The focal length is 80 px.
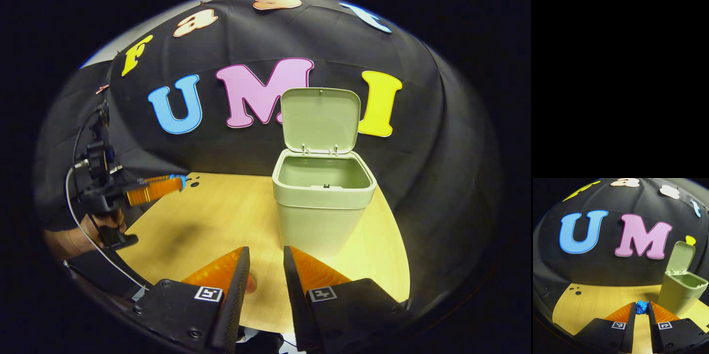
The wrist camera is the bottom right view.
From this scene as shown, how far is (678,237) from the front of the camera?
423 mm

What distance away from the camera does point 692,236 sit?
0.413 metres

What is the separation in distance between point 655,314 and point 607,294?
20.58 inches

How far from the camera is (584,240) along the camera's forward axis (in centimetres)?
41.2

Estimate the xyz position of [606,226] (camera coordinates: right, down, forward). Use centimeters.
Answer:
(-9.9, -24.6, 39.1)

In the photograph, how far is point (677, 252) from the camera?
0.305m

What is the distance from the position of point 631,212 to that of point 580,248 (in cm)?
37.8

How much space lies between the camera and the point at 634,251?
47.4cm

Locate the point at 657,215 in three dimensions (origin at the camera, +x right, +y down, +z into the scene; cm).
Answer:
(20.0, -36.5, 35.6)

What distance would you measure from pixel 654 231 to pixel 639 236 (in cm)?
10.9

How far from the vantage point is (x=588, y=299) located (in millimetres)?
473

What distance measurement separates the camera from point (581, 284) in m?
0.591

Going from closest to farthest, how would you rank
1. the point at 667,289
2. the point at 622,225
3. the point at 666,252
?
the point at 667,289
the point at 622,225
the point at 666,252

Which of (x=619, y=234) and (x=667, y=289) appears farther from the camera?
(x=619, y=234)

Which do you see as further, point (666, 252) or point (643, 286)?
point (643, 286)

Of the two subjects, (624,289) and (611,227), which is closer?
(611,227)

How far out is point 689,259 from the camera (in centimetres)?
32.6

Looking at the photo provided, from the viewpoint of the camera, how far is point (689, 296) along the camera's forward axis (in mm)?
184

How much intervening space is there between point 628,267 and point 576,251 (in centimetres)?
37.0

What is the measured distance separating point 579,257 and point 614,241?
26.8cm

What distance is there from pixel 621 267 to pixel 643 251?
0.192 metres

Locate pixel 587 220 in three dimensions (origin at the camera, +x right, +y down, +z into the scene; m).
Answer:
(-0.220, -0.295, 0.354)

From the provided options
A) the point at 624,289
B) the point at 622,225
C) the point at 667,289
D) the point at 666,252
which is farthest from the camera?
the point at 624,289
